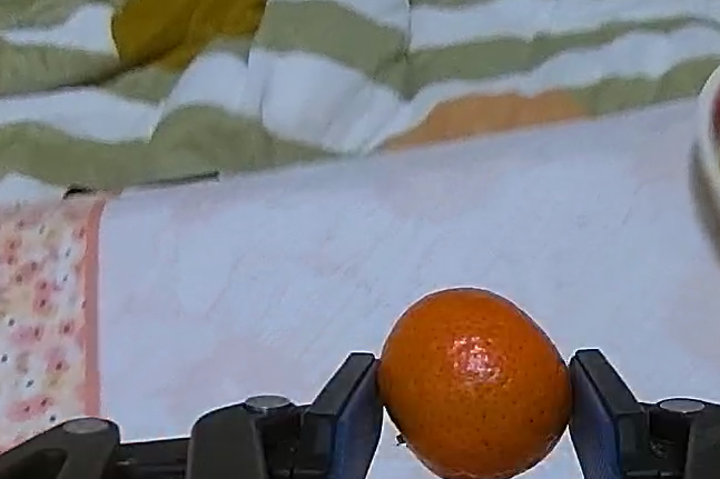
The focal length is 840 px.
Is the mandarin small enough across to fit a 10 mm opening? No.
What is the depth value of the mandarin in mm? Around 134 mm.
